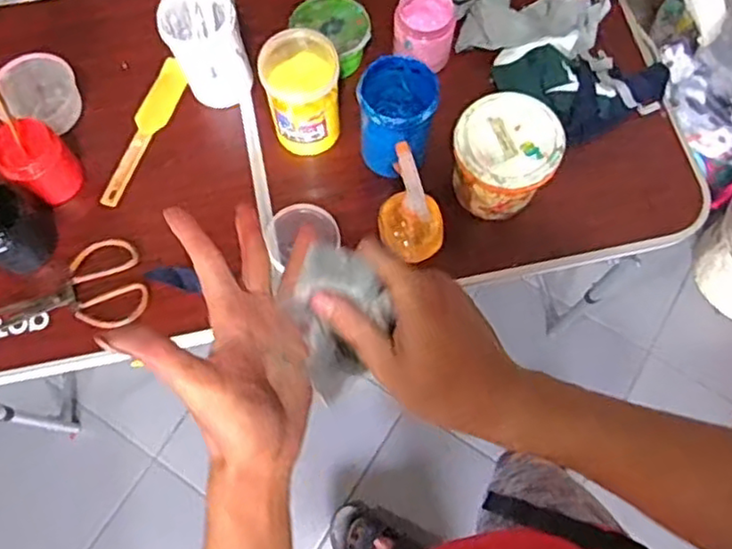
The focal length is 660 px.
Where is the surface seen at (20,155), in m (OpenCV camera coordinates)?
(-0.436, -0.151, 0.824)

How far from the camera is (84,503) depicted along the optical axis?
4.823 ft

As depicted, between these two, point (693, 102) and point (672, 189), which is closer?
point (672, 189)

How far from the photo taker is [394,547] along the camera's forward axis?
1371mm

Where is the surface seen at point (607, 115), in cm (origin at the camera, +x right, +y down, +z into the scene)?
(33.5, -22.2, 91.9)

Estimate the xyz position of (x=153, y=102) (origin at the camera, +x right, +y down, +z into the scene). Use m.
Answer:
(-0.310, -0.251, 0.954)

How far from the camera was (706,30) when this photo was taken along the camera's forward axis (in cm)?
123.3

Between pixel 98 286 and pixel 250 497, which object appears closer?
pixel 250 497

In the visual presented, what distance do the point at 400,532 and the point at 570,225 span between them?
79.9 cm

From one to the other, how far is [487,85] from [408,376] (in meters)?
0.67

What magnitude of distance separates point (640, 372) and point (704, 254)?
0.996 ft

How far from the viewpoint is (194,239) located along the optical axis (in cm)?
41.5

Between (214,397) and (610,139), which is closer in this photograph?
(214,397)

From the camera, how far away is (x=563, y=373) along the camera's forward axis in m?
1.54

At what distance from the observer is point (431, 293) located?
38.4 cm

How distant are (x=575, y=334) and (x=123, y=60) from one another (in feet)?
3.65

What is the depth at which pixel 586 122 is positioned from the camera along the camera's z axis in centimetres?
91.2

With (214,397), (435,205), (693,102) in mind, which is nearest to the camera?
(214,397)

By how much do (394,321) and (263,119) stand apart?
63.0 cm

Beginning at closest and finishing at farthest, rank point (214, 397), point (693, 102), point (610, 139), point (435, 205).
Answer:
1. point (214, 397)
2. point (435, 205)
3. point (610, 139)
4. point (693, 102)

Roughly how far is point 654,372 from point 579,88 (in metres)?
0.86

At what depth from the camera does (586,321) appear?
1.53 m

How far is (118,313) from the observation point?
0.85 m
